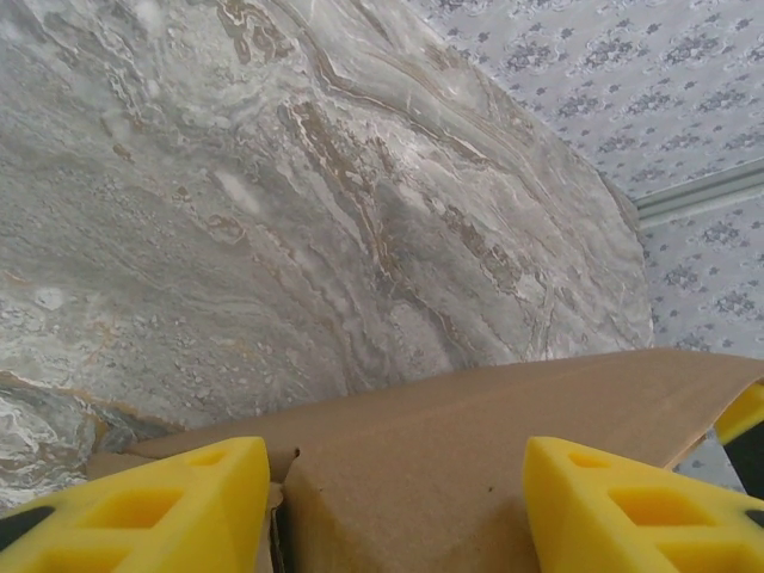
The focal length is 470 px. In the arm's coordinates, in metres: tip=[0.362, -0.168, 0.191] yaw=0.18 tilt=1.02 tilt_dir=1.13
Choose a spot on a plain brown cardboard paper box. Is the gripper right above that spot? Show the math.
Plain brown cardboard paper box: pixel (404, 482)
Where the gripper would land: (347, 461)
Offset right in the image ≈ 0.009 m
Offset up in the image ≈ -0.005 m
Image right, in the arm's axes = (cos(yaw), sin(yaw)) = (cos(0.18), sin(0.18)) = (0.984, 0.179)
Image up, in the arm's axes = (-sin(yaw), cos(yaw)) = (-0.179, 0.984)
Move = offset right × image right + offset up × image up = 0.009 × (0.984, 0.179) + (-0.005) × (-0.179, 0.984) = (0.010, -0.003) m
Goal = tip + move = (0.362, -0.168) + (0.010, -0.003) = (0.372, -0.171) m
Length of the move = √(0.010² + (-0.003)²) = 0.010 m
Lined up (within 0.02 m)? 0.010 < 0.02, so yes
